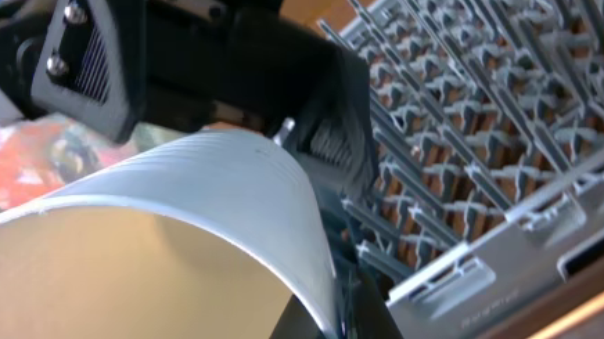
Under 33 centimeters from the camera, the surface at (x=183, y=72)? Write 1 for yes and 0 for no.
1
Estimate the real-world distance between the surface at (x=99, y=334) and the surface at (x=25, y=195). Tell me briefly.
~109.1 centimeters
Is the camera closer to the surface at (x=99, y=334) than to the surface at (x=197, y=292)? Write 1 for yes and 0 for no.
1
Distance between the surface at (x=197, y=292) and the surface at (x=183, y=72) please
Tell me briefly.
9.9 centimeters
